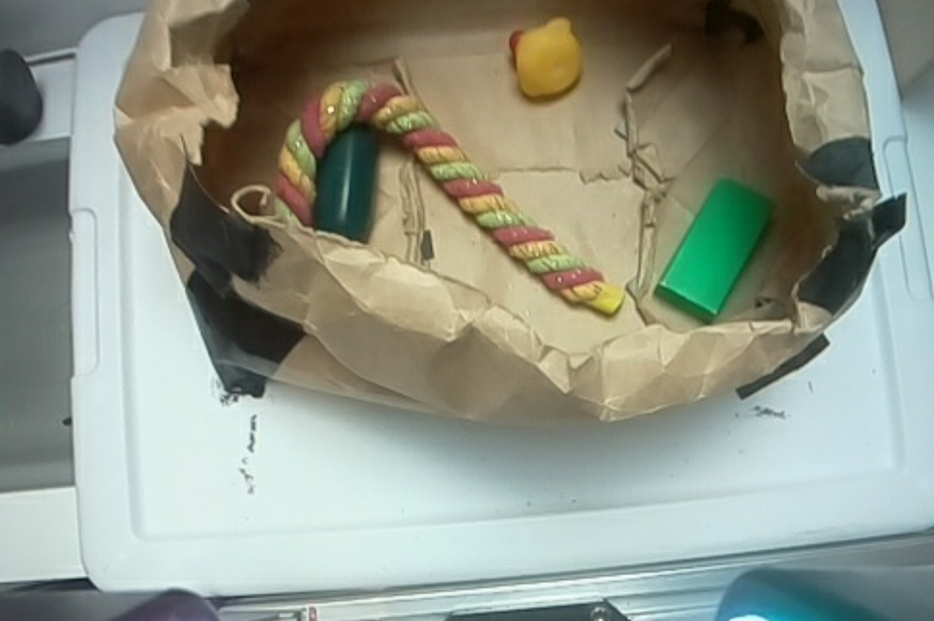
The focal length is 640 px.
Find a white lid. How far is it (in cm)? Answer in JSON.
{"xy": [504, 481], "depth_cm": 29.0}
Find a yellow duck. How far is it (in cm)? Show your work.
Position in the image: (547, 56)
Opposite edges: (534, 28), (560, 94)
Apparent span = √((560 − 534)² + (94 − 28)²) = 71 px
Actual span ≈ 3.1 cm
Depth = focal length × actual span / apparent span = 640 × 3.1 / 71 = 27.9 cm
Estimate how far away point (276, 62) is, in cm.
30.7
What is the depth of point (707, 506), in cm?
28.7
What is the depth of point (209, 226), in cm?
19.7
